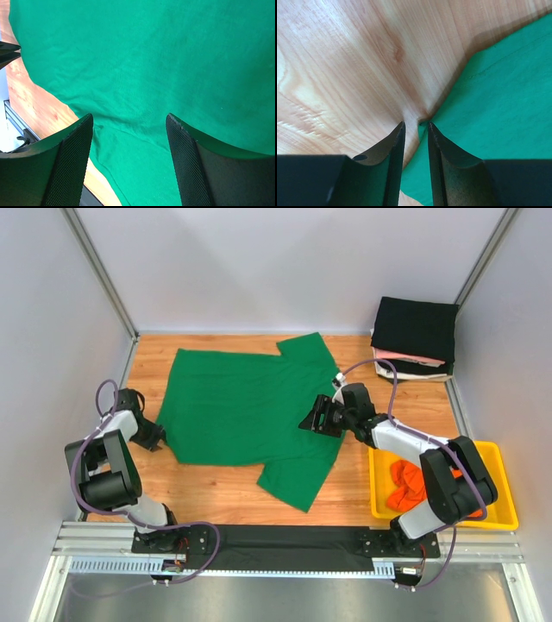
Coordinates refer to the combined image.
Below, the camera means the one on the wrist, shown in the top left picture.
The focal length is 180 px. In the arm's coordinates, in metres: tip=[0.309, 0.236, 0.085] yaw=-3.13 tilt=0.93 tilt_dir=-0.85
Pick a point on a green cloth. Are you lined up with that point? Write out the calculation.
Green cloth: at (151, 55)
Where the gripper would land if lowered straight down: (171, 103)
Error right in the picture ≈ -0.026 m
Error up in the picture ≈ 0.053 m
Picture right, in the arm's axes = (cos(yaw), sin(yaw)) = (cos(-3.13), sin(-3.13)) = (-1.000, -0.012)
Picture up, in the arm's axes = (-sin(yaw), cos(yaw)) = (0.012, -1.000)
Move = error right × picture right + error up × picture up = -0.026 × (-1.000, -0.012) + 0.053 × (0.012, -1.000) = (0.027, -0.053) m
Goal = tip + move = (0.309, 0.236) + (0.027, -0.053) = (0.336, 0.183) m
Distance to move = √(0.027² + (-0.053)²) = 0.059 m
Lined up (within 0.02 m)? 0.059 ≥ 0.02, so no
